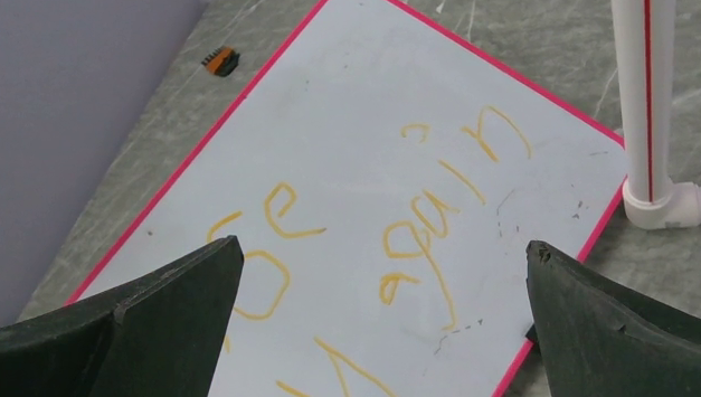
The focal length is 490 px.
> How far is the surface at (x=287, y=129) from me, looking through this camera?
About 39.7 centimetres from the camera.
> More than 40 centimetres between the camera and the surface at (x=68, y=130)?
yes
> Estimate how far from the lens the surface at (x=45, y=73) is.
76.2 centimetres from the camera.
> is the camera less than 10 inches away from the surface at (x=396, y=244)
no
